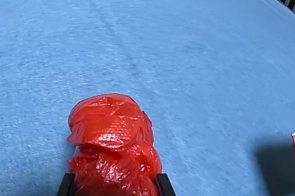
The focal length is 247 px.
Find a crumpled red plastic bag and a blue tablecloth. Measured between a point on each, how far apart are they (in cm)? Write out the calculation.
Crumpled red plastic bag: pixel (115, 171), depth ≈ 10.1 cm
Blue tablecloth: pixel (33, 67), depth ≈ 24.2 cm
Offset in the image plane ≈ 11.1 cm
Depth offset = 24.2 − 10.1 = 14.1 cm
Distance = √(offset in the image plane² + depth offset²) = √(11.1² + 14.1²) = 17.9 cm
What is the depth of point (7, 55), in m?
0.254
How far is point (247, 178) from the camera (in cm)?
17.6
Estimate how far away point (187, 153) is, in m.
0.189
